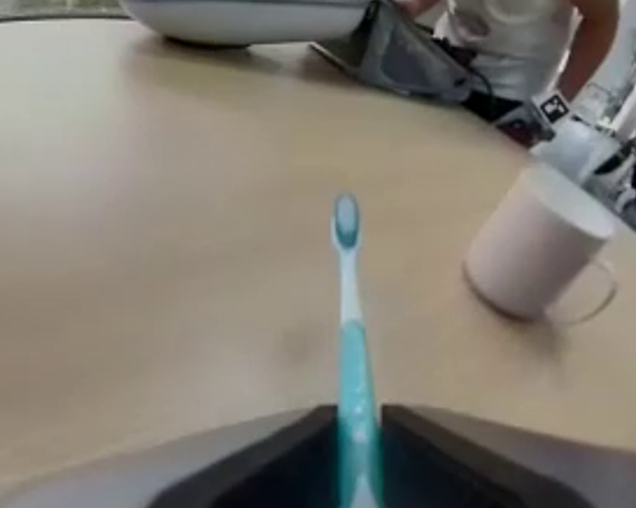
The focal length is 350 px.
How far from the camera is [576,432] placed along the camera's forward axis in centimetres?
18.6

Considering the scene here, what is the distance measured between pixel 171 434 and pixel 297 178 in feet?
0.769

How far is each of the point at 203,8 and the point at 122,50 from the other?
0.463 ft

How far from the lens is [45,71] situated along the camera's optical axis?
35.0cm

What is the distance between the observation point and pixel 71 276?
17.8 cm

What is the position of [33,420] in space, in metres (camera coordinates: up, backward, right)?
(-0.072, -0.122, -0.123)

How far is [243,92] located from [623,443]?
1.773ft

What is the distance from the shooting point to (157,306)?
0.183 meters

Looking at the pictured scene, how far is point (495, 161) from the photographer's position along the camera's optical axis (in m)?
0.525

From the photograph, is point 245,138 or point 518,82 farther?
point 518,82

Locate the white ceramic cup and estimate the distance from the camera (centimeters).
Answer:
[536, 243], 21.1 centimeters

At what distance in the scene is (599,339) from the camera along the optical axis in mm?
263

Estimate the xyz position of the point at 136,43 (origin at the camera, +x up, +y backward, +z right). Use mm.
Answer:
(348, -498, -308)

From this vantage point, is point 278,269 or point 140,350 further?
point 278,269

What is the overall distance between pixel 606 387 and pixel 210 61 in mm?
641

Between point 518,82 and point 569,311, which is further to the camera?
point 518,82

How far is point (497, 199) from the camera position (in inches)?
16.29

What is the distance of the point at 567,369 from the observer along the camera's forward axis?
0.227 m
